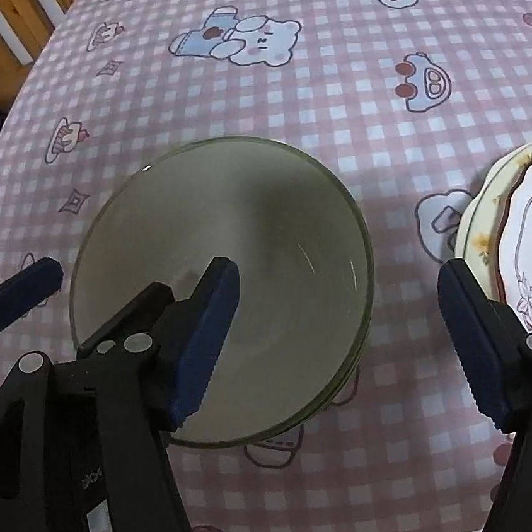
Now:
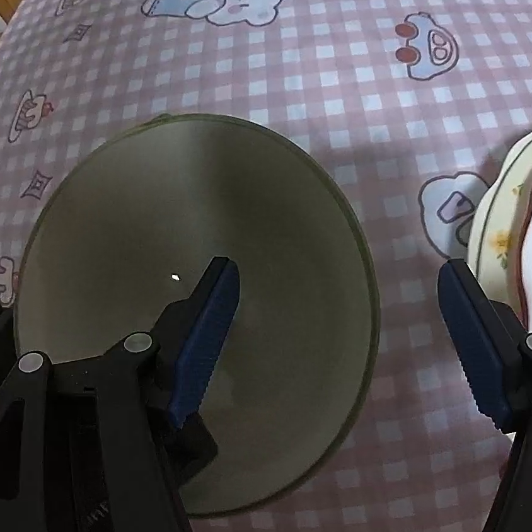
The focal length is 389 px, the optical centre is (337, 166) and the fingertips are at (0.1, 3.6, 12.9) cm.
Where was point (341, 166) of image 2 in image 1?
[349, 186]
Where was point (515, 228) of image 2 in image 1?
[494, 231]
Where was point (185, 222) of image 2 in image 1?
[218, 233]
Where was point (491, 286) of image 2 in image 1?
[482, 283]
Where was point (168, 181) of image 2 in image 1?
[205, 197]
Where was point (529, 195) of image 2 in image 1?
[505, 203]
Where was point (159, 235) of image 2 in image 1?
[198, 244]
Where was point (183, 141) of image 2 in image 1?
[218, 162]
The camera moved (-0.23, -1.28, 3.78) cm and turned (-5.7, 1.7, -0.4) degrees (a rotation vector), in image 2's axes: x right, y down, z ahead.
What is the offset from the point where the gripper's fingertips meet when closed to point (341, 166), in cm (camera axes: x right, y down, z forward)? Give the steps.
Match in image 1: (349, 186)
Lens distortion: small
With the camera's turn undone = (349, 186) rotated by (5.7, -1.7, 0.4) degrees = (337, 147)
Disparity in y = 147 − 166 = -19 px
Pixels from centre = 147 − 166 = -19 px
Depth = (focal length × move down − pixels from centre × move ahead) ÷ disparity = (389 × (-1.28) − (-19) × 3.78) ÷ (-19) = (-497.92 − (-71.82)) ÷ (-19) = -426.1 ÷ (-19) = 22.4 cm
Right of the camera = (x − centre x) × depth ÷ focal length = (341 − 337) × 22.4 ÷ 389 = 0.2 cm
Down from the camera = (y − centre y) × depth ÷ focal length = (166 − 166) × 22.4 ÷ 389 = 0.0 cm
From the fingertips = (right, down, depth) − fingertips = (0.2, 0.0, 22.4) − (0.1, 3.6, 12.9) = (0.1, -3.6, 9.5) cm
If I closed now, would that point be between the fingertips? no
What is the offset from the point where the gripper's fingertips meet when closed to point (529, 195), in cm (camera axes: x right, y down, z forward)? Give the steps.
Match in image 1: (505, 203)
Lens distortion: too large to triangulate
Estimated depth ≈ 16.0 cm
Right of the camera ≈ 8.7 cm
Down from the camera ≈ 1.3 cm
From the fingertips = (right, down, depth) − fingertips = (8.7, 1.3, 16.0) − (0.1, 3.6, 12.9) = (8.6, -2.3, 3.1) cm
If I closed now, would that point be between the fingertips? no
